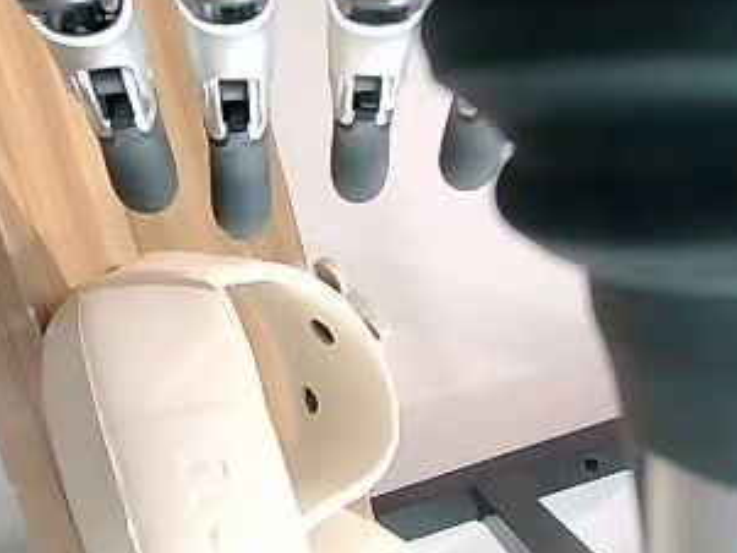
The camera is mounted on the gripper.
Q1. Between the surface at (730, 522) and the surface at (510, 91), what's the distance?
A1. around 0.038 m

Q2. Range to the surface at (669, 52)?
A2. around 0.049 m

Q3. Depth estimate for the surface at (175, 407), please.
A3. around 0.113 m

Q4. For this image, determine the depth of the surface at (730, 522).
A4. around 0.062 m

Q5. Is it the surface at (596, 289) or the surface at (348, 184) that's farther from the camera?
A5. the surface at (348, 184)

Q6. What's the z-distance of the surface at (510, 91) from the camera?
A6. around 0.057 m

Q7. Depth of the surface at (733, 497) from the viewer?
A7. around 0.061 m

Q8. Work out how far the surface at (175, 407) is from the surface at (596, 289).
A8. around 0.072 m

